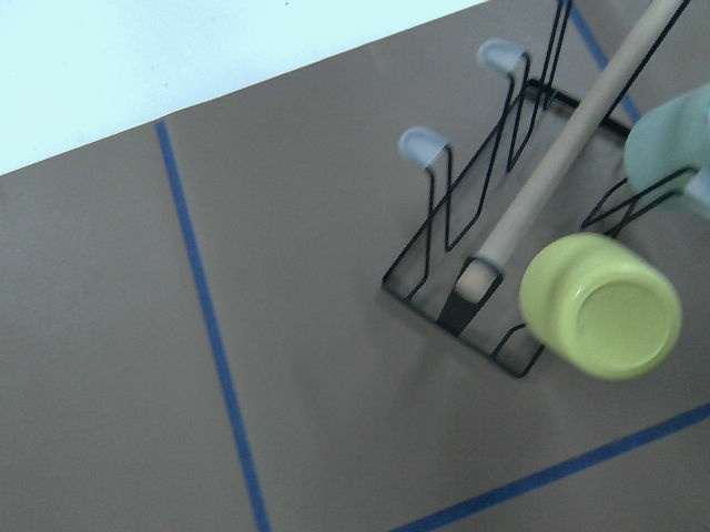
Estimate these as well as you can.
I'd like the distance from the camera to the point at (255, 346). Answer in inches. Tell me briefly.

16.5 inches from the camera.

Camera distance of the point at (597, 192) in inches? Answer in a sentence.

That's 16.9 inches.

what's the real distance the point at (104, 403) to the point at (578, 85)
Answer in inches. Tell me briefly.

~19.1 inches

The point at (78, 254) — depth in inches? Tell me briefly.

Depth: 17.8 inches.

